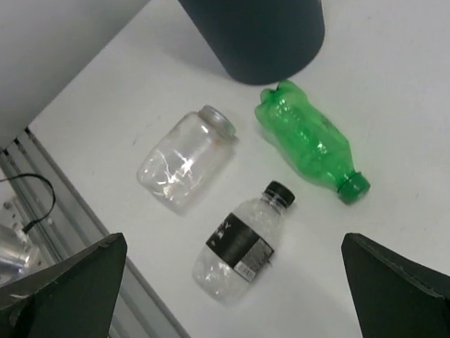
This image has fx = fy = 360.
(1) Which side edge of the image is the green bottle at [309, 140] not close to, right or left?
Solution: left
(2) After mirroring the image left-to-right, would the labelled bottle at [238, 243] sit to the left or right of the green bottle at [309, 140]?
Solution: right
